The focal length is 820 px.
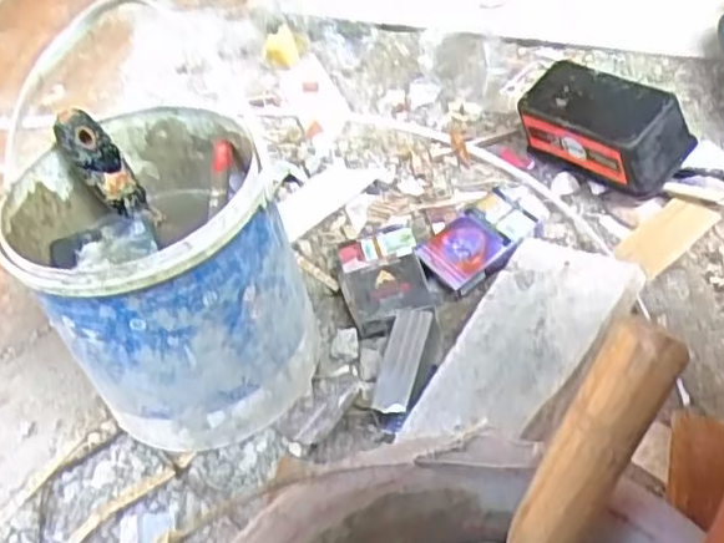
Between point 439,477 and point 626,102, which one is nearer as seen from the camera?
point 439,477

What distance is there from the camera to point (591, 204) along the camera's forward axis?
27.39 inches

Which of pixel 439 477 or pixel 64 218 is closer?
pixel 439 477

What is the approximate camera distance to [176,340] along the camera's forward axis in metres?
0.515

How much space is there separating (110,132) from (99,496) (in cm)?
26.3

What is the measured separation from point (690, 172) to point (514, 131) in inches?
6.64

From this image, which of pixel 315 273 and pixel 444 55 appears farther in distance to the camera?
pixel 444 55

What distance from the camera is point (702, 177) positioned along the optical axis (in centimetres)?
68.2

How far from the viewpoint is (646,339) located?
0.326m

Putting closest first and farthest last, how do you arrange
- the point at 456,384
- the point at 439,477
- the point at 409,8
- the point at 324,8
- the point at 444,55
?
the point at 439,477, the point at 456,384, the point at 444,55, the point at 409,8, the point at 324,8

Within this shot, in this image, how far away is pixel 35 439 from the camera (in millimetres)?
659

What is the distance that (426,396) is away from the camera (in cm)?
57.7

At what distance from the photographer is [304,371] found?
618 millimetres

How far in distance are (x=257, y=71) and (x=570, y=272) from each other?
431 millimetres

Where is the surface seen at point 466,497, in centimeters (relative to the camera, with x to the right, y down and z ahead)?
(5.1, 11.1, 39.9)

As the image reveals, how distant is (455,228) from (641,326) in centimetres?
36.1

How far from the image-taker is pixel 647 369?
12.84 inches

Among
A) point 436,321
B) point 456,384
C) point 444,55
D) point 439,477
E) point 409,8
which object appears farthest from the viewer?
point 409,8

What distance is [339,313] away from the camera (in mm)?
672

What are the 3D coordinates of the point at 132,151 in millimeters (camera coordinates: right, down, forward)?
(-171, -90, 614)

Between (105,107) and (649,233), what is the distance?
58.3cm

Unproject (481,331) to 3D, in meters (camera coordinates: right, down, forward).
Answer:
(0.089, 0.045, 0.602)

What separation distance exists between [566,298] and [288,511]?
32.0 cm
